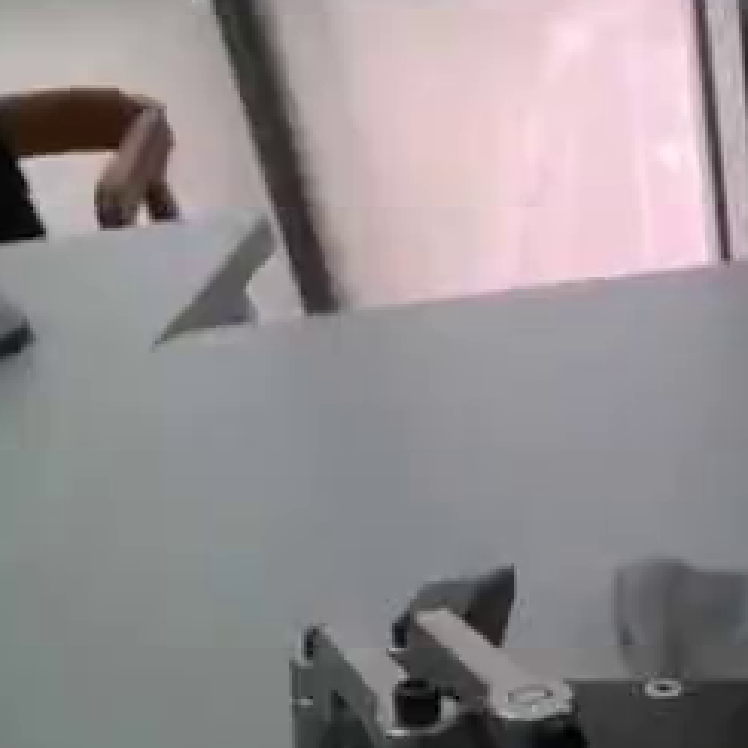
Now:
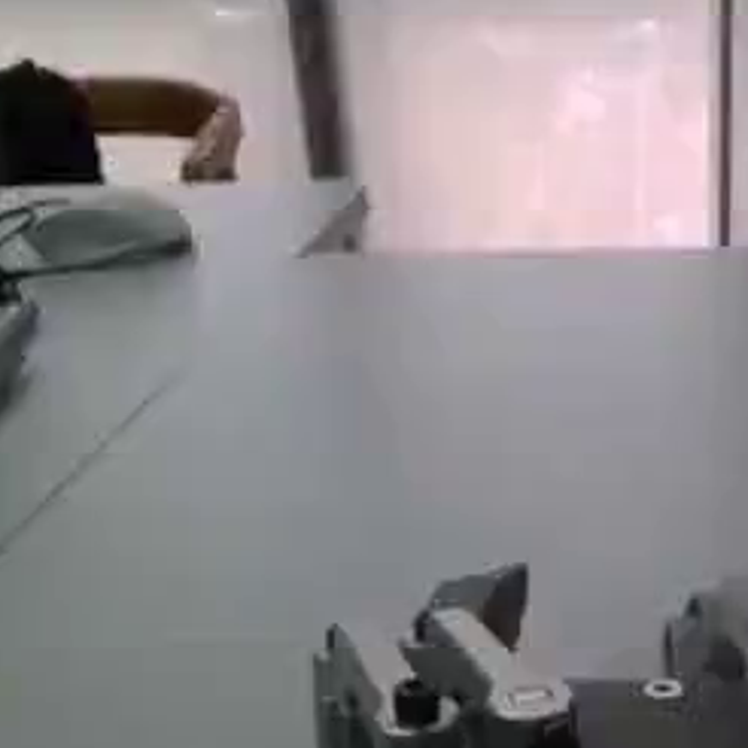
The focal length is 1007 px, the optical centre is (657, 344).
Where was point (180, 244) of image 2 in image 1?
[13, 340]
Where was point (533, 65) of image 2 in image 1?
[488, 25]
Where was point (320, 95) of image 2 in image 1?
[260, 87]
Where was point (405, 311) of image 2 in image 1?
[278, 421]
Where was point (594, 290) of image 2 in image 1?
[531, 357]
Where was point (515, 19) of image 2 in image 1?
out of view
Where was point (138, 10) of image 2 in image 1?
[48, 17]
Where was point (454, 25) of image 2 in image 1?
out of view
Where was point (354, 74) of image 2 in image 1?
[293, 59]
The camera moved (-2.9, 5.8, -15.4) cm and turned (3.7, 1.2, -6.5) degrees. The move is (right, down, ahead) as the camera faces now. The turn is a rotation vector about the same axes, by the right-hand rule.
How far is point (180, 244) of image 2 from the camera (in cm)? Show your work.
Same point in image 1: (13, 340)
Lens distortion: small
With the camera's turn undone = (13, 340) rotated by (-3.7, -1.2, 6.5) degrees = (-16, 330)
Parallax in x = -16 − 180 = -196 px
Pixels from centre = -16 − 657 = -673 px
Depth = (focal length × move right − pixels from centre × move ahead) ÷ parallax = (1007 × (-2.9) − (-673) × (-15.4)) ÷ (-196) = (-2920.3 − 10364.2) ÷ (-196) = -13284.5 ÷ (-196) = 67.8 cm
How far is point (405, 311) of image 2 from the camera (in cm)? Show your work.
Same point in image 1: (278, 421)
Lens distortion: small
With the camera's turn undone = (278, 421) rotated by (-3.7, -1.2, 6.5) degrees = (241, 442)
Parallax in x = 241 − 405 = -164 px
Pixels from centre = 241 − 657 = -416 px
Depth = (focal length × move right − pixels from centre × move ahead) ÷ parallax = (1007 × (-2.9) − (-416) × (-15.4)) ÷ (-164) = (-2920.3 − 6406.4) ÷ (-164) = -9326.7 ÷ (-164) = 56.9 cm
